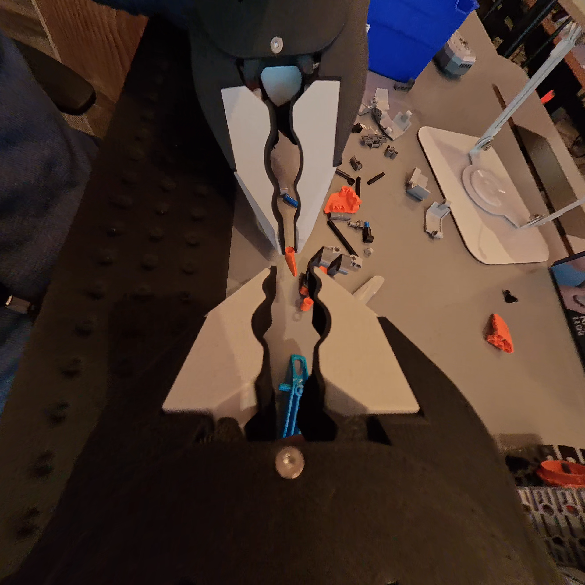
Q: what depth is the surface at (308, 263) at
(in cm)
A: 21.1
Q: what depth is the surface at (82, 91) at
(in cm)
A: 37.5
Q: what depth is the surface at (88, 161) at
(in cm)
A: 21.7
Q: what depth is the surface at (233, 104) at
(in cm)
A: 13.7
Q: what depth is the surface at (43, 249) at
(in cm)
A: 17.1
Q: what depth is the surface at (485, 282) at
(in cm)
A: 29.2
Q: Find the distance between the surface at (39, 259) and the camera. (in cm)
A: 16.9
